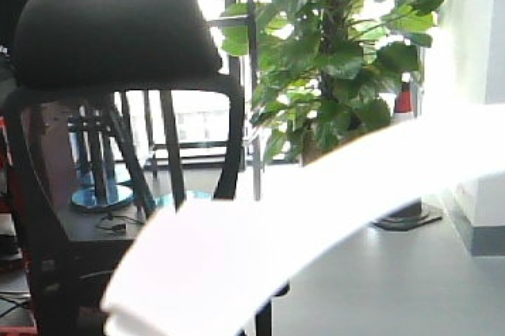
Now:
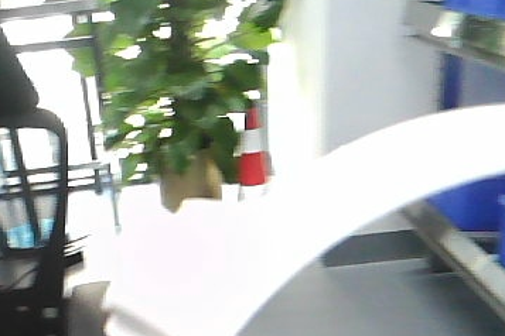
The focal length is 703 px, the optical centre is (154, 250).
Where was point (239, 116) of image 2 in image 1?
[391, 98]
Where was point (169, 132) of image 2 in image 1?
[314, 112]
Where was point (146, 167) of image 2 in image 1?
[290, 146]
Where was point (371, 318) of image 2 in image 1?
out of view
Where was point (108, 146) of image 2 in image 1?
[255, 123]
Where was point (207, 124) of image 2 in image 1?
[358, 105]
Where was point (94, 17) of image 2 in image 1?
out of view
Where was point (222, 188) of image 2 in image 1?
hidden
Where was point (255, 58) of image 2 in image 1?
[412, 41]
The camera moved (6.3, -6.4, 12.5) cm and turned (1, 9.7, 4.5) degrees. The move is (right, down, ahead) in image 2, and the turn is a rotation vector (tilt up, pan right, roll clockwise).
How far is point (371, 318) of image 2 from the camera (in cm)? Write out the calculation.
Same point in image 1: out of view, so can't triangulate
Estimated depth ≈ 210.2 cm
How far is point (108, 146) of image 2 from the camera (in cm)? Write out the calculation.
Same point in image 1: (255, 123)
Lens distortion: small
Without the rotation = (255, 123) rotated by (-1, -9.7, -4.5) degrees = (126, 134)
Parallax in x = 126 - 108 = 18 px
Pixels from centre = 126 - 154 = -28 px
Depth = (focal length · move right - pixels from centre · move ahead) / parallax = (703 · 6.3 - (-28) · 12.5) / 18 = (4428.9 - (-350)) / 18 = 4778.9 / 18 = 265.5 cm
